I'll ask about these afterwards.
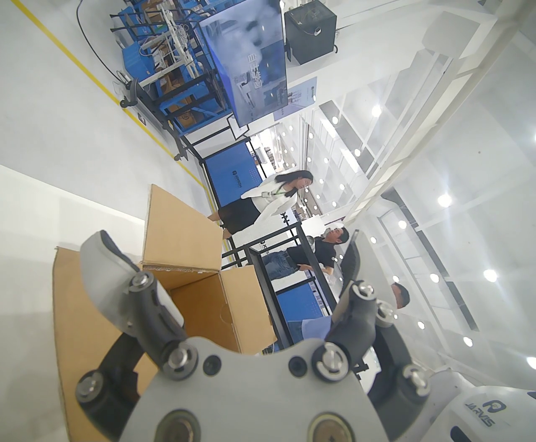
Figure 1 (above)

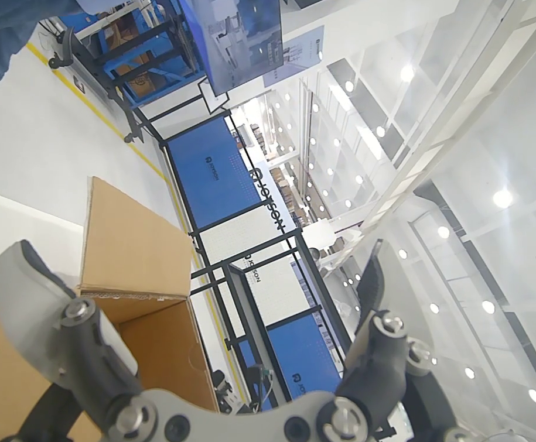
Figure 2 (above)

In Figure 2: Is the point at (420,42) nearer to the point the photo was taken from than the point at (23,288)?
No.
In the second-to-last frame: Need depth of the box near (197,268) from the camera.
412 millimetres.
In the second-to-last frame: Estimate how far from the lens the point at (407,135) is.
4126 millimetres.
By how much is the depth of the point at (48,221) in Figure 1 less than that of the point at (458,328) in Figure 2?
5376 millimetres.
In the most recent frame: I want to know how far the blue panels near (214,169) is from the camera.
3544 millimetres.
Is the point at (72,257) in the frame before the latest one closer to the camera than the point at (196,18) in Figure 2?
Yes.
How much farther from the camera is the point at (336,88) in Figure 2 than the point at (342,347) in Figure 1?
5579 millimetres.
